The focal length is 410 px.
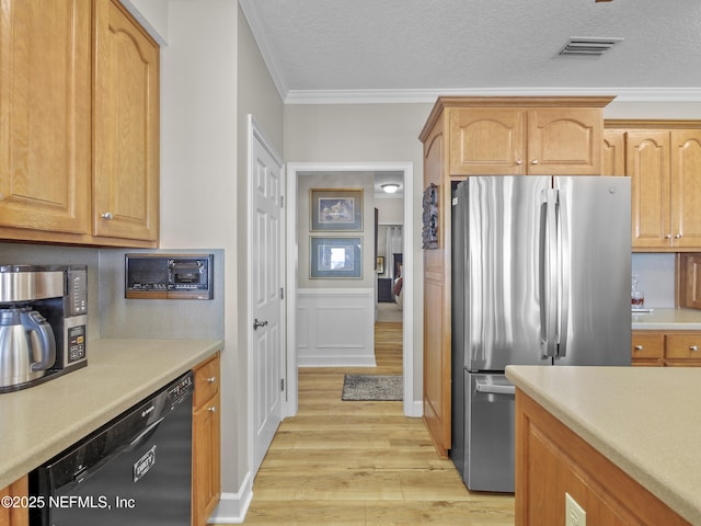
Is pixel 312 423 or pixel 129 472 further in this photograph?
pixel 312 423

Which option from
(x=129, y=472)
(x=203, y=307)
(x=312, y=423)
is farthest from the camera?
(x=312, y=423)

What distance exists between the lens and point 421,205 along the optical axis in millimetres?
3262

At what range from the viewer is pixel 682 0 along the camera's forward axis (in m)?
2.12

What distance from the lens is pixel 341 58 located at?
108 inches

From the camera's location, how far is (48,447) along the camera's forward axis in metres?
0.86

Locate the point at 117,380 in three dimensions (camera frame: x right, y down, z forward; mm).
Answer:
(-740, 375, 1293)

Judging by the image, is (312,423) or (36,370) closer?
(36,370)

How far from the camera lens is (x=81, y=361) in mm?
1410

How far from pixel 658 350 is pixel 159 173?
3153 millimetres

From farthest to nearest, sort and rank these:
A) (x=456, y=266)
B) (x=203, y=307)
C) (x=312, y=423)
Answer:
(x=312, y=423), (x=456, y=266), (x=203, y=307)

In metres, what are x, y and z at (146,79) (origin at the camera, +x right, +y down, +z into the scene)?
(-0.92, -0.83, 1.83)

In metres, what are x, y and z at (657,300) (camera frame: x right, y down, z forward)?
(2.50, 0.31, 3.31)

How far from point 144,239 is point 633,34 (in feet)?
9.81

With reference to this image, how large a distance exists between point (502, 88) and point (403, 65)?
0.90 m

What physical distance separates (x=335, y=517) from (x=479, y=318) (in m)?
1.25

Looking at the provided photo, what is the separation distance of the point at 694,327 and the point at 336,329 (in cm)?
323

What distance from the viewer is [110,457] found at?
1085 mm

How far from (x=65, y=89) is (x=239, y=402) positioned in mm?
1462

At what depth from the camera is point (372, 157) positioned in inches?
131

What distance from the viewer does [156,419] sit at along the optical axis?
4.37 feet

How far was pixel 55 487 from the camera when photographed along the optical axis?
0.88 m

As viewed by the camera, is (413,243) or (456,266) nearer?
(456,266)
